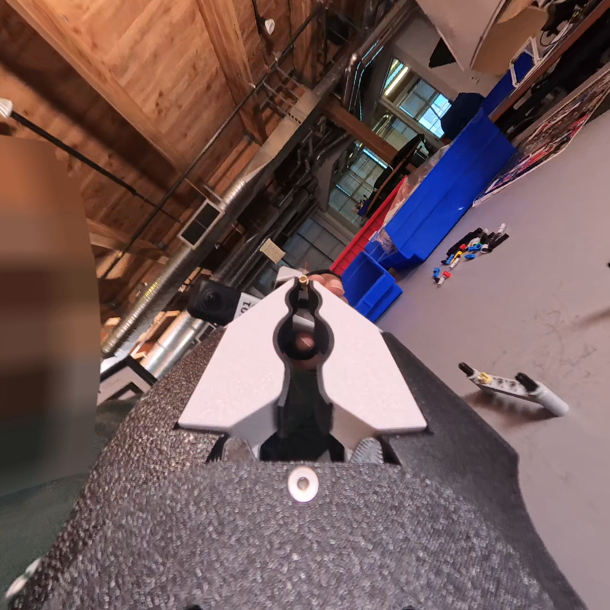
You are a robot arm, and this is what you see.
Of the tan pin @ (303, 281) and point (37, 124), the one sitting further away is point (37, 124).
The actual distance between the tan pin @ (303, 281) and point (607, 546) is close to 14.2 cm.
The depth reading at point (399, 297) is 46.5 cm.
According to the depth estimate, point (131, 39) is 223.3 cm from the camera.
